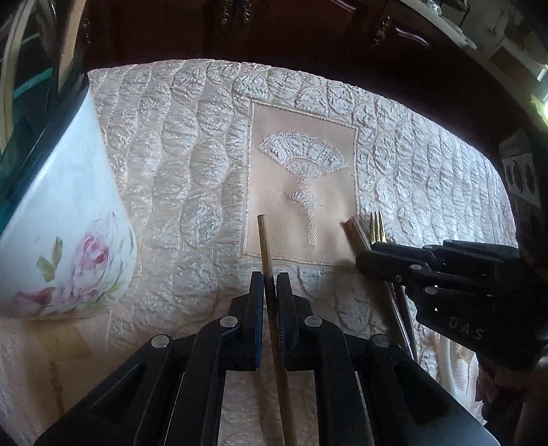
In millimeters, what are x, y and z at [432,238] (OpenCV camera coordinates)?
(168, 15, 190)

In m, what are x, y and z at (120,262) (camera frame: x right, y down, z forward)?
(-0.085, 0.021, 0.099)

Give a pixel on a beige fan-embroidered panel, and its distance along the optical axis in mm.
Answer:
(303, 179), 178 mm

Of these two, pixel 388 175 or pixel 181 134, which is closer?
pixel 181 134

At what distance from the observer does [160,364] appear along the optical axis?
5.3cm

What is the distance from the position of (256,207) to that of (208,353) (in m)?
0.11

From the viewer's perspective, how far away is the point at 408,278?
109 mm

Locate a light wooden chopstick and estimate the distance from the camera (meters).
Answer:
[264,244], 0.139 meters

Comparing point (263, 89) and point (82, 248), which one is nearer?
point (82, 248)

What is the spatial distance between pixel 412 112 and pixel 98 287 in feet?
1.08

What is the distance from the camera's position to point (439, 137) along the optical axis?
210 millimetres

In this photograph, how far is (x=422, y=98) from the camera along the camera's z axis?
64.0 centimetres

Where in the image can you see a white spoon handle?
(446, 362)

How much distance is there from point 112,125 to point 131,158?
4.2 centimetres

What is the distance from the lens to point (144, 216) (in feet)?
0.46

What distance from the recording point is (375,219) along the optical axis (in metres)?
0.18

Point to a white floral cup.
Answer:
(63,223)

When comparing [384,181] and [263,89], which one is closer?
[263,89]

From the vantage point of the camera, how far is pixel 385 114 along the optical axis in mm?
190

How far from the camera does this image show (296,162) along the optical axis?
0.598ft

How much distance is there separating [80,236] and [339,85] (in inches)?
9.20
